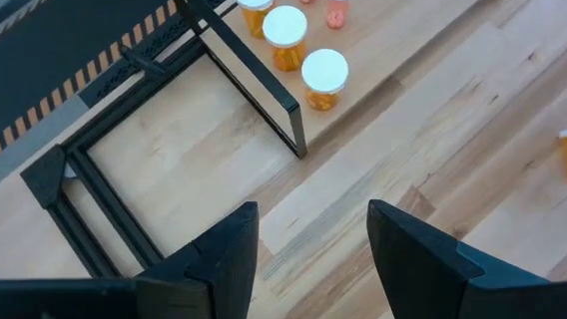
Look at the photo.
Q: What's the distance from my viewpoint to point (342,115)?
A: Around 377 mm
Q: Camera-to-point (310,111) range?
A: Around 379 mm
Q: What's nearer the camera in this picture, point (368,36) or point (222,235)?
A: Point (222,235)
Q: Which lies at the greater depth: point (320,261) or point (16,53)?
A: Point (16,53)
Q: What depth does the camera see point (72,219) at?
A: Around 403 mm
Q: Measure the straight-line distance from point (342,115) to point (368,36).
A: Around 105 mm
